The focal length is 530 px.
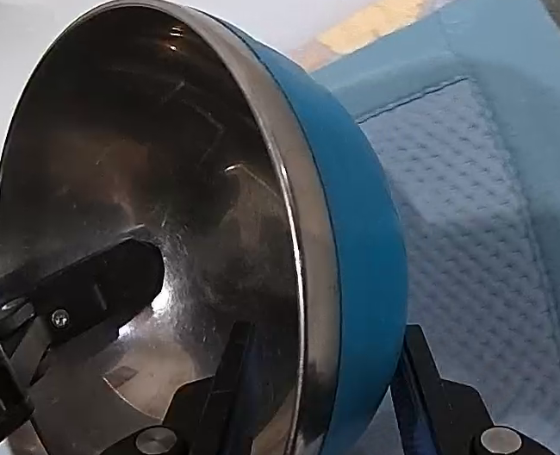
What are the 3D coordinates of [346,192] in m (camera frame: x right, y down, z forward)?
(0.012, -0.006, 0.094)

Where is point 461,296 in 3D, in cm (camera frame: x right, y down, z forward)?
(5.7, 2.2, 16.2)

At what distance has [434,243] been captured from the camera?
0.169 m

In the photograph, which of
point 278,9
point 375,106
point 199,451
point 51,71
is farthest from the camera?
point 278,9

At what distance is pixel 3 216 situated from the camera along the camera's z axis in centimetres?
16.1

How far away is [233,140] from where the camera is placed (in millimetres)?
145

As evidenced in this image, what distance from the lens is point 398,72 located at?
18.4 centimetres

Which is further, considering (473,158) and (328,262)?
(473,158)

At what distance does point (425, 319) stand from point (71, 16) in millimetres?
347

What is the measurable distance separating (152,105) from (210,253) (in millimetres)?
48

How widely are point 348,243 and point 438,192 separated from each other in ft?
0.296

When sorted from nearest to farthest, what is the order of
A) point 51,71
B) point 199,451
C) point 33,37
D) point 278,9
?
point 199,451, point 51,71, point 278,9, point 33,37

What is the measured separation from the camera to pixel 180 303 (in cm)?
16.5

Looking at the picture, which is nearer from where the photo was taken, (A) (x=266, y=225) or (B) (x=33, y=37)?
(A) (x=266, y=225)

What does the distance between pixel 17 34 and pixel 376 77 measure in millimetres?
407

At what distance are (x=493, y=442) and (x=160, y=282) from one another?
11.9 centimetres

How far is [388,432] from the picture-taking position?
17.2 cm

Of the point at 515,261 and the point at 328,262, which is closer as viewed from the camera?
the point at 328,262

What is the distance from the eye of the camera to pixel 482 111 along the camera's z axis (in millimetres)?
163

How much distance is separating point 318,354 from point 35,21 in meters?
0.451

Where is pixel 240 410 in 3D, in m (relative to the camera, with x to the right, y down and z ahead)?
(-0.007, 0.033, 0.092)

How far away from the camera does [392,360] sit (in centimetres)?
10.1

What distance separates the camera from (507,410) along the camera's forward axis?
0.484 feet
